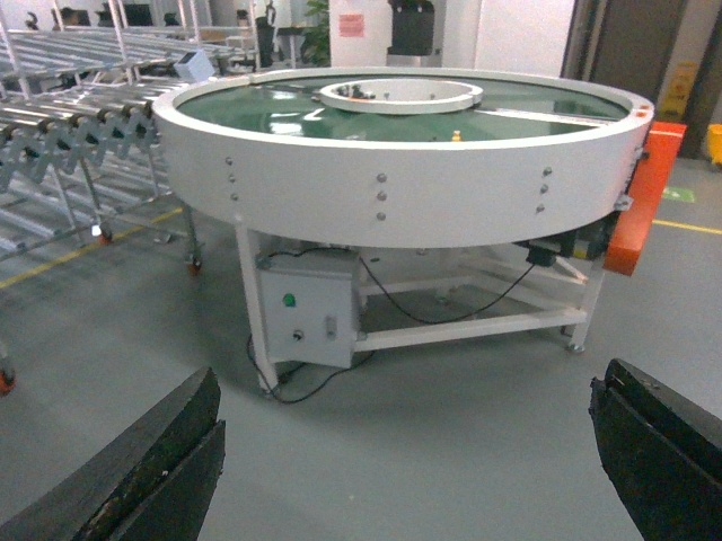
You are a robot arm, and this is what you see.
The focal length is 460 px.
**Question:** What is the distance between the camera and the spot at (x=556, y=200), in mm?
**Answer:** 1113 mm.

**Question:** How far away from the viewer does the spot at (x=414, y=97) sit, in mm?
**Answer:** 2065 mm.

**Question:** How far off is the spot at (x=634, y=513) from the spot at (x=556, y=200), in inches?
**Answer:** 43.7 in.

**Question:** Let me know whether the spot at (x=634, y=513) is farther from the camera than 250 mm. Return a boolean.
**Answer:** False

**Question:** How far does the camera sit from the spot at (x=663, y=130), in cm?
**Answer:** 127.7 cm.

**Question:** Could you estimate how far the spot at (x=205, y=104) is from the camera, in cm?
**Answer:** 168.4 cm.

